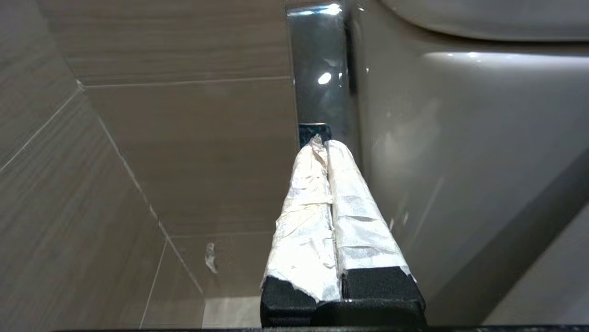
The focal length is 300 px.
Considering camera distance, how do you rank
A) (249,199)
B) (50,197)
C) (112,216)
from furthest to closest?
1. (249,199)
2. (112,216)
3. (50,197)

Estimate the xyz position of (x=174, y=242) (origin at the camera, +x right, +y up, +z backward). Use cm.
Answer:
(-23.7, -13.5, -58.8)

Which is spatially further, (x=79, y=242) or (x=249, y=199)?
(x=249, y=199)

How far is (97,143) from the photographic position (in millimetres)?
401

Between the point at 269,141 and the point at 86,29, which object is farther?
the point at 269,141

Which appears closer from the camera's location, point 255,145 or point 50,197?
point 50,197

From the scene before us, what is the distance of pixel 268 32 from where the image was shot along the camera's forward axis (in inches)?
14.03

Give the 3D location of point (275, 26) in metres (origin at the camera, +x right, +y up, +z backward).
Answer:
(-0.023, 0.173, -0.352)

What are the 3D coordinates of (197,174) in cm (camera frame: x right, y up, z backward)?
(-15.9, -0.2, -48.6)

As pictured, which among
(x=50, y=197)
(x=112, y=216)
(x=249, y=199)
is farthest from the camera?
(x=249, y=199)

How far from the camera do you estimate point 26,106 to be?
11.51 inches

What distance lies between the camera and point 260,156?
0.470 metres

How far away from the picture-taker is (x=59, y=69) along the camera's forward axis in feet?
1.127

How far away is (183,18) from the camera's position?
340mm

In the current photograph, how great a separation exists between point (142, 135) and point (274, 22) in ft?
0.800

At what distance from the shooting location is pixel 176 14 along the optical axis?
13.29 inches

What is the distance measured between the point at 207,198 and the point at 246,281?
0.259m

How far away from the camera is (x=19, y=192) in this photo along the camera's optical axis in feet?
0.918

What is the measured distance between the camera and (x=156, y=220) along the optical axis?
0.547 meters

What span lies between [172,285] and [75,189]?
1.048 feet

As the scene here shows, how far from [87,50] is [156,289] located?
401 millimetres

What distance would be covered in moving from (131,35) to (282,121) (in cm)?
21.2

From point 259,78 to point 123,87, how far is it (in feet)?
0.583
